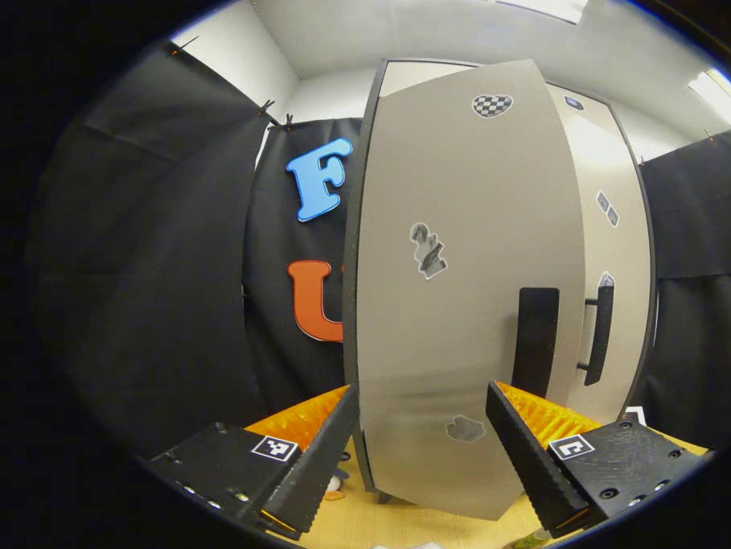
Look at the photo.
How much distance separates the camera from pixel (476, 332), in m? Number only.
0.231
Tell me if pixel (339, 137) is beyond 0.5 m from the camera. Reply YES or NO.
YES.
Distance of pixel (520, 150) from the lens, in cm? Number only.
19.7
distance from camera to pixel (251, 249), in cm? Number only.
95.9
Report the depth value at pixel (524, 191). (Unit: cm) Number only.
19.8
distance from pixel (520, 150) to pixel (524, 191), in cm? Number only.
5.4
